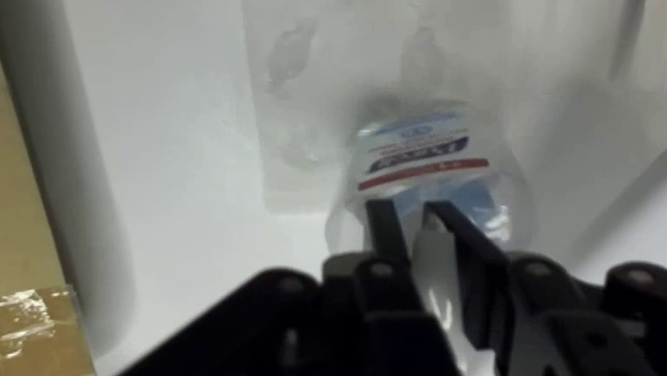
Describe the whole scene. A dark gripper reaches in from the bottom of a blurry view toward a clear plastic item with a blue, white and red label. Around it is a white surface with a translucent, pale sheet-like patch behind the item. Brown material that looks like cardboard with shiny tape is visible along the left edge.
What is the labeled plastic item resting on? A white surface
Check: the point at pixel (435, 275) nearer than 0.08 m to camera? No.
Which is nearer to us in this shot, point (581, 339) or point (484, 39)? Point (581, 339) and point (484, 39) differ in depth, and the closer of them is point (581, 339).
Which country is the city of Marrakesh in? Morocco
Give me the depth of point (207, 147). Seen from the camera, point (207, 147) lies at a depth of 0.323 m.
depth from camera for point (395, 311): The range from the camera to point (395, 311) is 0.109 m.
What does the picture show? A black robotic gripper is positioned at a clear plastic item with a blue, white and red label, inside what looks like a white container.
